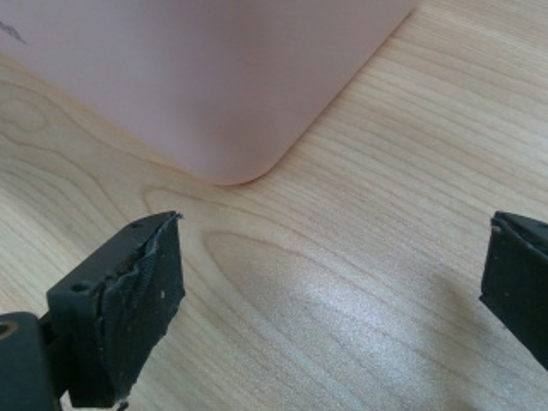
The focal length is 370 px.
Compared with the spot at (31,146), is the pink case located at (196,77) farther from the camera? Return a boolean.

false

Compared with the spot at (156,62), is the spot at (319,238) farther from the camera? Return a boolean.

true

Compared with the spot at (170,117), is the spot at (256,189) farther from the camera? Return a boolean.

true

Report the depth value at the spot at (249,271). Give it in cm. No need to be exact.

12 centimeters

